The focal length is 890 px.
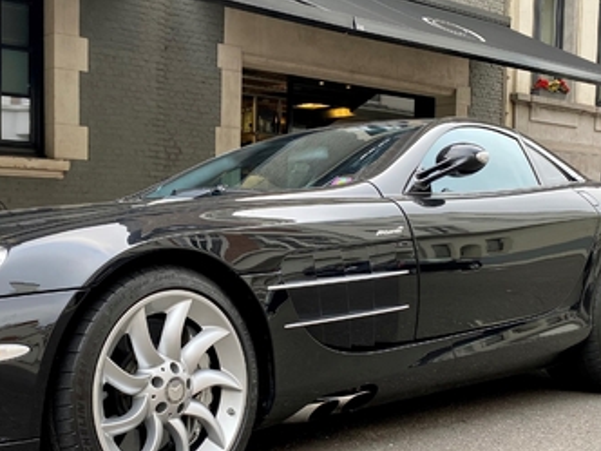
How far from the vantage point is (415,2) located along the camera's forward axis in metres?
12.0

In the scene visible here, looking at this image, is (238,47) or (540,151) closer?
(540,151)

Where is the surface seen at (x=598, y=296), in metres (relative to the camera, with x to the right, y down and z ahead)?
(1.47, 0.36, 4.60)

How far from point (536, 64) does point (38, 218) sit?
8.61 metres

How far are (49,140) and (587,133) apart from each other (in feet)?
33.9

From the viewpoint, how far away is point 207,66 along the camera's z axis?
31.9ft

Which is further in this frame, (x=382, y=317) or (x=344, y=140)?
(x=344, y=140)

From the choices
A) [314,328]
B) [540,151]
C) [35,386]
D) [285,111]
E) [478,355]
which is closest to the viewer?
[35,386]

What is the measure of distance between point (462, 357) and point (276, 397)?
1.03 meters

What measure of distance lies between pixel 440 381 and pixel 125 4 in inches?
250

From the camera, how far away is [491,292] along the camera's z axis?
391cm

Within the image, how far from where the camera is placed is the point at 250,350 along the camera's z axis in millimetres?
2947

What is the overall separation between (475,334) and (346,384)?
2.62 feet

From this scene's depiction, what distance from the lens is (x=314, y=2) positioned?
7942 millimetres

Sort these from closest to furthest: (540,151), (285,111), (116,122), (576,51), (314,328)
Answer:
(314,328) < (540,151) < (116,122) < (285,111) < (576,51)

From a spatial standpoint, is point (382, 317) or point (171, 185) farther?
point (171, 185)

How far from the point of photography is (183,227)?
2894 millimetres

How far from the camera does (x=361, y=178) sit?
3.66 meters

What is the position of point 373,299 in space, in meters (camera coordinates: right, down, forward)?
(0.27, 0.28, 3.36)

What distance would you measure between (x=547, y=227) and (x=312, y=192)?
4.63 ft

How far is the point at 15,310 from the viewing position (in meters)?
2.43

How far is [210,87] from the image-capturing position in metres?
9.76

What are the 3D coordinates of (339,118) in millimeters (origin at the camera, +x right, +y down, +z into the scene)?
(524, -1481, 12583)
